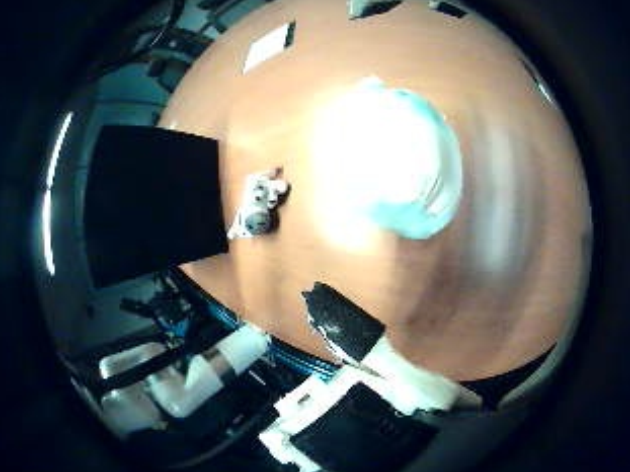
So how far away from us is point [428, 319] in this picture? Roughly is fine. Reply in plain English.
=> Close to 152 mm.
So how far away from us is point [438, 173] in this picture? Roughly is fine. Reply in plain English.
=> Close to 70 mm.
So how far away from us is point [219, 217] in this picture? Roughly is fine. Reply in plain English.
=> Close to 293 mm.
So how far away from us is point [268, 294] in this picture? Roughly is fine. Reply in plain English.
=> Close to 273 mm.
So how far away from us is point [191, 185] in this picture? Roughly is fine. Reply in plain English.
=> Close to 235 mm.
